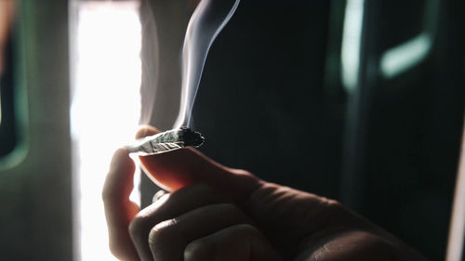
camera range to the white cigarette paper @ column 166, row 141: 17.2 centimetres.
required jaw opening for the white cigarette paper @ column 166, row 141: 1.0 centimetres.
